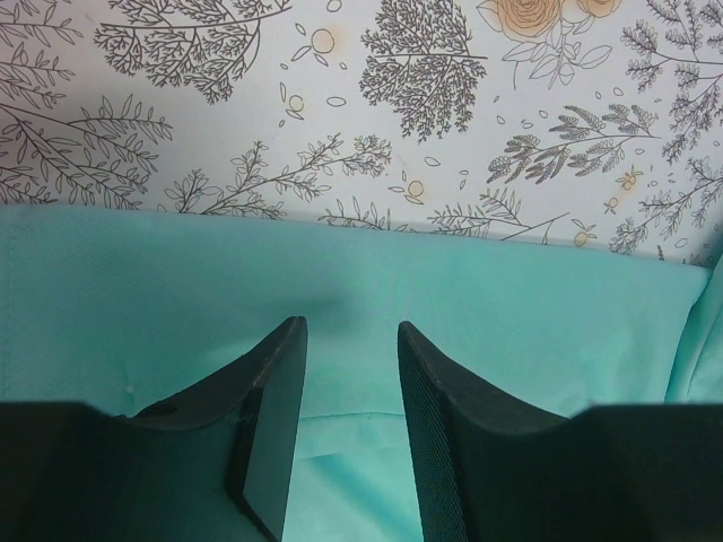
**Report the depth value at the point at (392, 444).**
0.219 m

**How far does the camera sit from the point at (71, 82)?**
0.148 m

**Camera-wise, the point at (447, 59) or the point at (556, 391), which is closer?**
the point at (447, 59)

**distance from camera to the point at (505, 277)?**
0.221 m

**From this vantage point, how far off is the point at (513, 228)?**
0.225 m

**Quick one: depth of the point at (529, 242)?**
0.231 m

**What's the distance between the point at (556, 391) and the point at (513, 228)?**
0.093 m

